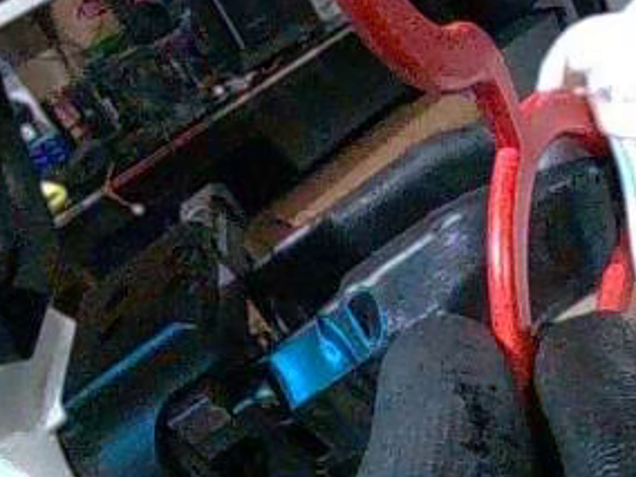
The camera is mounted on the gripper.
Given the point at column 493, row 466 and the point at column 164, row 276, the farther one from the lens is the point at column 164, row 276.
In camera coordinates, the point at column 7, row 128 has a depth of 15.9 centimetres.
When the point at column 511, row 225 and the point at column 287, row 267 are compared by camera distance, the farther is the point at column 287, row 267.
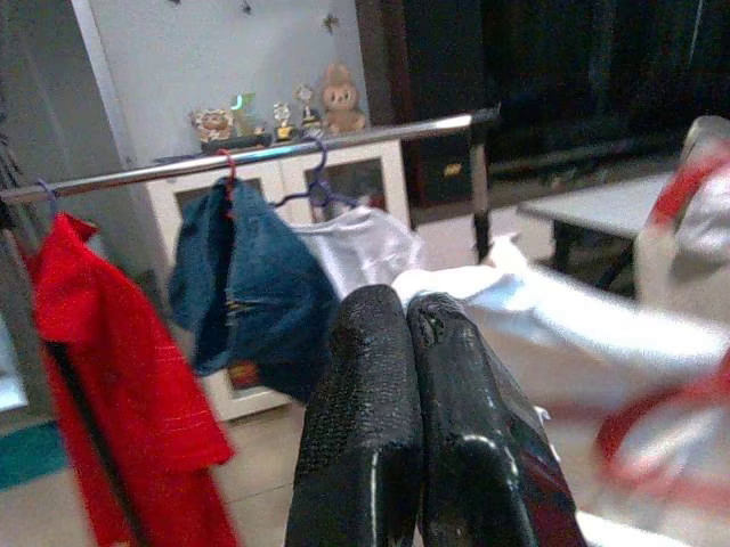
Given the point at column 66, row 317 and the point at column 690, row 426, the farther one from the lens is the point at column 66, row 317.
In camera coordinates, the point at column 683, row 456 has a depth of 14.3 centimetres.
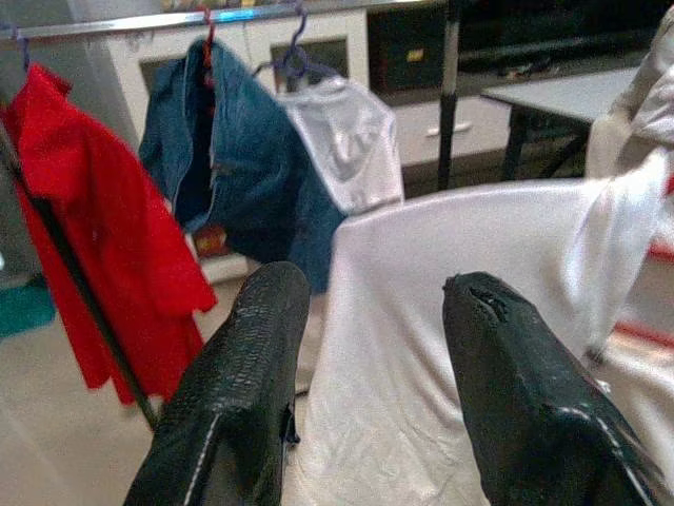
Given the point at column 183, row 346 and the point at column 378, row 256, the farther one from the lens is the point at column 183, row 346.
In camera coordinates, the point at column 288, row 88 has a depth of 74.7 centimetres.
